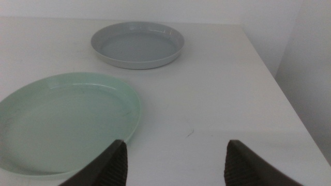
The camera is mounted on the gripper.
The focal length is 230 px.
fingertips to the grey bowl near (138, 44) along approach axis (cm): 41.1
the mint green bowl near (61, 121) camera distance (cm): 30.9
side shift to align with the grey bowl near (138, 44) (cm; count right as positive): -6.6
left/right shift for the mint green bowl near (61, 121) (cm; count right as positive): -14.2
